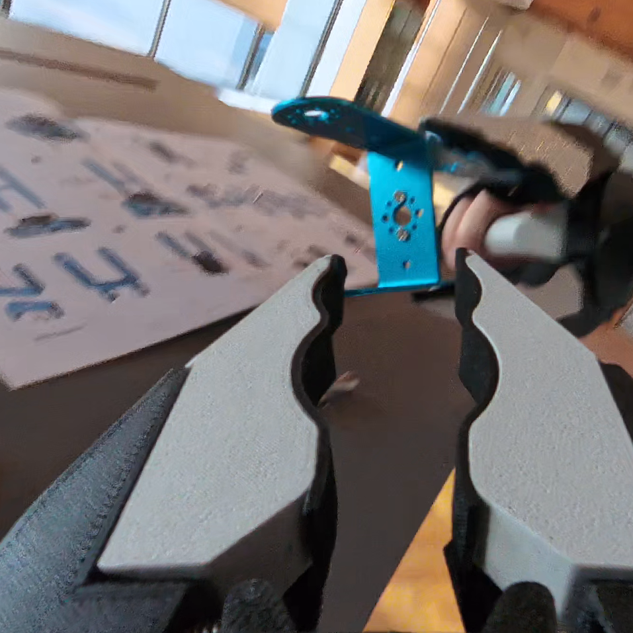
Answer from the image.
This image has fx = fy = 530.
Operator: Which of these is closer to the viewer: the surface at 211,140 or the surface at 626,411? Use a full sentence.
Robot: Between the surface at 211,140 and the surface at 626,411, the one that comes first in depth is the surface at 626,411.
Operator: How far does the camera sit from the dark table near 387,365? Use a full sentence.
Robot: The distance from the camera to the dark table near 387,365 is 353mm.
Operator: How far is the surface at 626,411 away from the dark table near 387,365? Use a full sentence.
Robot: The vector from the surface at 626,411 to the dark table near 387,365 has a length of 276mm.
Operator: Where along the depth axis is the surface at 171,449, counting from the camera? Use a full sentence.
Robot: The scene depth at the surface at 171,449 is 84mm.
